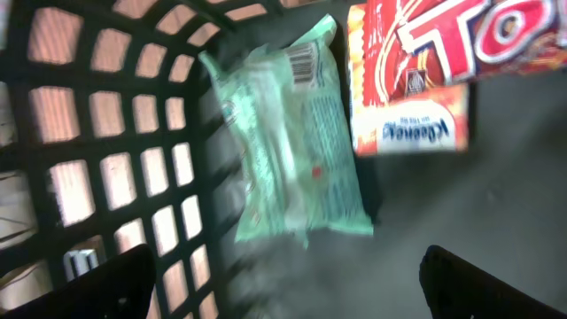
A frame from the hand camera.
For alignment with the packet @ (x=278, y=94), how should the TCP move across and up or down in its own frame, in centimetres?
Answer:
Left: 0.3cm / up: 3.9cm
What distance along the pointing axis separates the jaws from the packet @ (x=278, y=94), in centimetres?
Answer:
About 7.1cm
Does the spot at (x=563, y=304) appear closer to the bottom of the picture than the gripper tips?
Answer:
Yep
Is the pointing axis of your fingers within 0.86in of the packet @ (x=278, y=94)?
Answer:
Nope
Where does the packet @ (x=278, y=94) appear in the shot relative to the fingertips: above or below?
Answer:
Above
